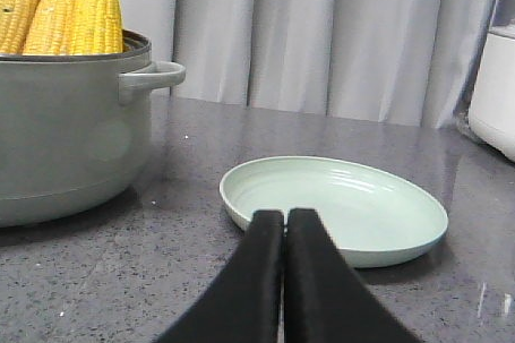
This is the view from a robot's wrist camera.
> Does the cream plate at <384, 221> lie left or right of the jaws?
I'd say right.
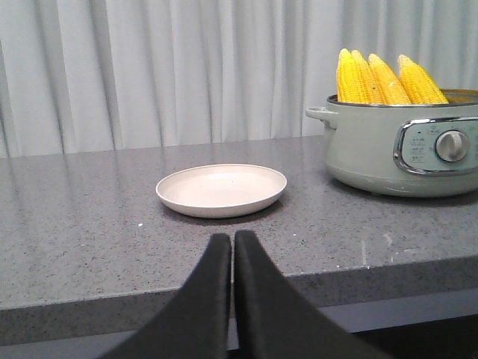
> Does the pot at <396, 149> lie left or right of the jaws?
I'd say right.
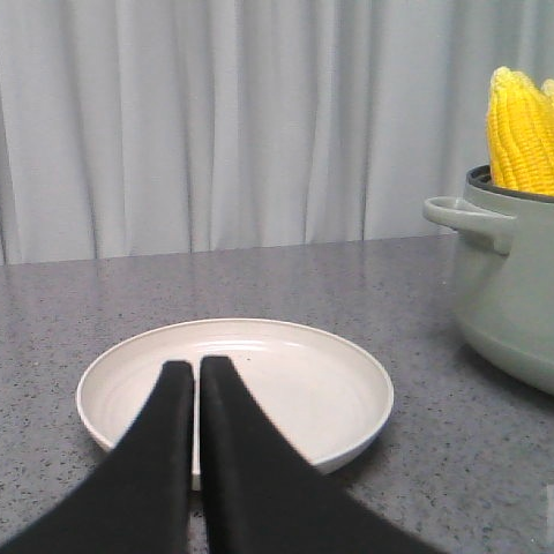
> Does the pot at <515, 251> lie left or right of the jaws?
I'd say right.
